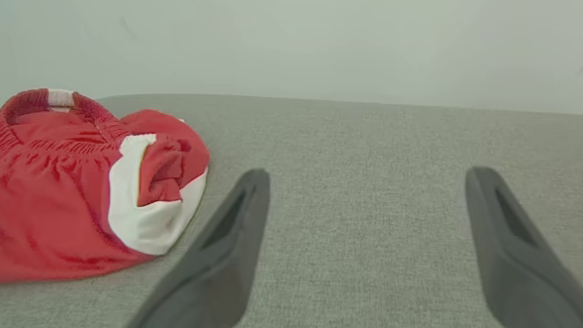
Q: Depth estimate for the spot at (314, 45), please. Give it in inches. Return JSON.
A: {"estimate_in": 23.8}
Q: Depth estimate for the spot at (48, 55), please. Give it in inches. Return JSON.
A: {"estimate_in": 26.5}
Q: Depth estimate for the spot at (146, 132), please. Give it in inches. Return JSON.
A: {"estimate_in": 13.8}
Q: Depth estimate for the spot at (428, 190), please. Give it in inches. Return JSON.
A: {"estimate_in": 12.1}
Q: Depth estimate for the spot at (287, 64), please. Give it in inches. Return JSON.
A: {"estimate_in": 24.5}
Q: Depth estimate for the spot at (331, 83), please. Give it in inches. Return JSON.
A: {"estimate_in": 24.5}
